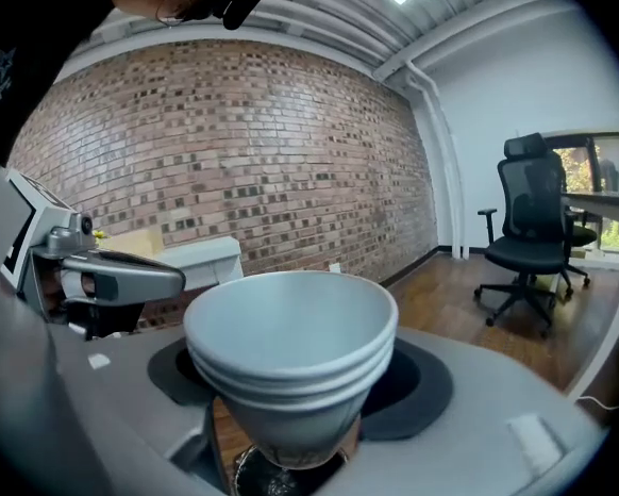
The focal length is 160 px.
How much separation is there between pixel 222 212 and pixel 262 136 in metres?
0.51

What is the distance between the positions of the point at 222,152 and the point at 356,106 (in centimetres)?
126.1

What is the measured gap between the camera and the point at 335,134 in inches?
41.47

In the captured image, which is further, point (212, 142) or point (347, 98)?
point (347, 98)

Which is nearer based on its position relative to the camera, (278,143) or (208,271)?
(208,271)

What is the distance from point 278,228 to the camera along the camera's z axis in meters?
0.91

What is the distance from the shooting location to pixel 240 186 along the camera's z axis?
0.79 metres

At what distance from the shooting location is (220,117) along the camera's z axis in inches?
26.65

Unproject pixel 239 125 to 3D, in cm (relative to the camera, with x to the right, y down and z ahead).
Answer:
(-39.2, -70.8, 73.6)

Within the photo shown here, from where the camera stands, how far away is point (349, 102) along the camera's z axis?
1109mm

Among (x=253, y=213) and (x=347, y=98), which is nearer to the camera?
(x=253, y=213)

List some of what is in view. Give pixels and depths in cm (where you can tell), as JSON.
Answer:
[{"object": "black office chair", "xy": [533, 230]}, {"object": "brick wall", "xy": [224, 155], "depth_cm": 72.4}]

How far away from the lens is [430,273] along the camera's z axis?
1.50 m

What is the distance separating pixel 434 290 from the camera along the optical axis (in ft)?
3.91

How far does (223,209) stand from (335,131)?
0.98 m

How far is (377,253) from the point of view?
133.9 centimetres

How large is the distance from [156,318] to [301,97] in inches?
65.89

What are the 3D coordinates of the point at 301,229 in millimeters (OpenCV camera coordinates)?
(-48, -114, 979)
